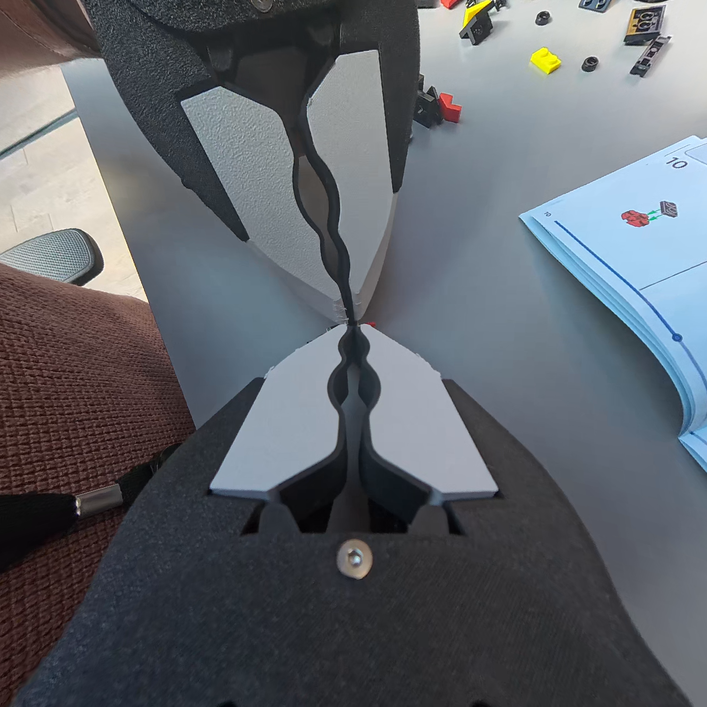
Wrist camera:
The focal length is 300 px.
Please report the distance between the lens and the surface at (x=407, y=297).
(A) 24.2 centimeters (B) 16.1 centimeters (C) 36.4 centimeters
(B)
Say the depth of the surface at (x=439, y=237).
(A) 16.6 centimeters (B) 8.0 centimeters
(A)
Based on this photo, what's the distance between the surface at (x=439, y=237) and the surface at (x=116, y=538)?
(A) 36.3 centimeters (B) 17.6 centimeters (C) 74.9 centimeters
(B)
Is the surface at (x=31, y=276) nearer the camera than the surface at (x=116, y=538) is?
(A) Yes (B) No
(B)
